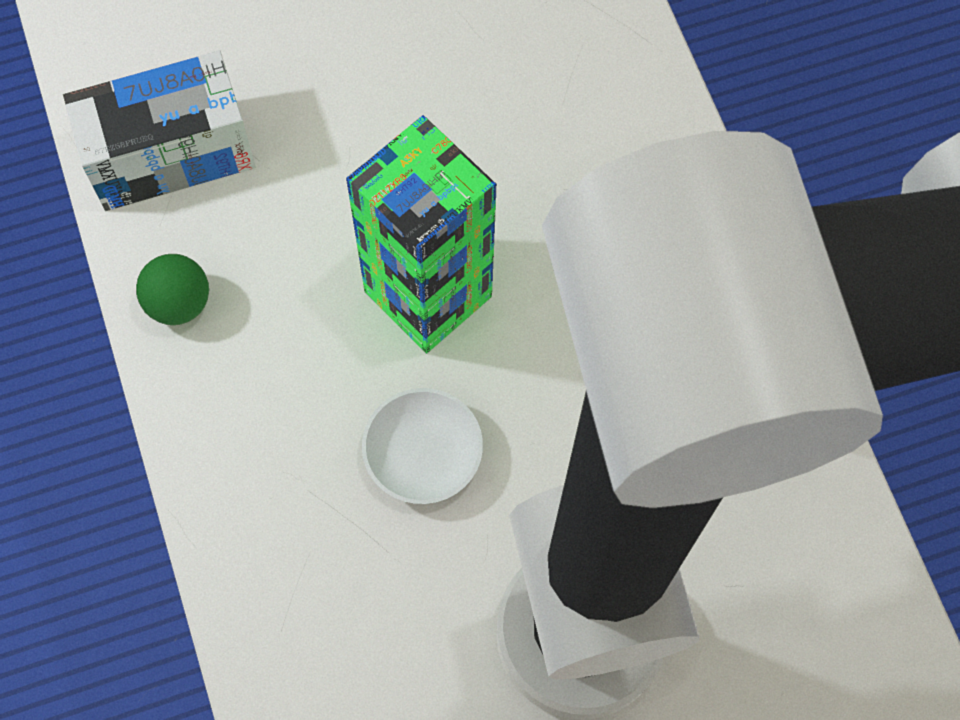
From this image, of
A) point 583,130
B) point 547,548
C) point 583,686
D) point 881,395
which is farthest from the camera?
point 881,395

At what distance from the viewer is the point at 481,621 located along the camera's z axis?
108.2cm

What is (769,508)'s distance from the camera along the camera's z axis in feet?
3.65

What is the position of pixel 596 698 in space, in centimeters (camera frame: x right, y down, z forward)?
(8.1, 23.5, 102.9)

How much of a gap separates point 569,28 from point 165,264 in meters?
0.40

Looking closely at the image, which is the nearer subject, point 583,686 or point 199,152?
point 583,686

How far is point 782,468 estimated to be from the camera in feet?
1.70

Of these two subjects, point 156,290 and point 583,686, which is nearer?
point 583,686

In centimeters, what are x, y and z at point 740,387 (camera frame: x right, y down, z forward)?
(8.0, 0.8, 45.7)

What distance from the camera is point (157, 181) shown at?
117.9 cm

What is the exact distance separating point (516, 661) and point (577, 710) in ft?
0.18

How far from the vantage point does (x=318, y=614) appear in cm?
108.3

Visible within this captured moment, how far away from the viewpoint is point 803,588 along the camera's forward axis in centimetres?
109.3

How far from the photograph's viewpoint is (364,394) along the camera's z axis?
3.749ft

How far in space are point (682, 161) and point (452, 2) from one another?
0.82m

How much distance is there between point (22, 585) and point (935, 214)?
1.42 m

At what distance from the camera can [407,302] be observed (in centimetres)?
109.0
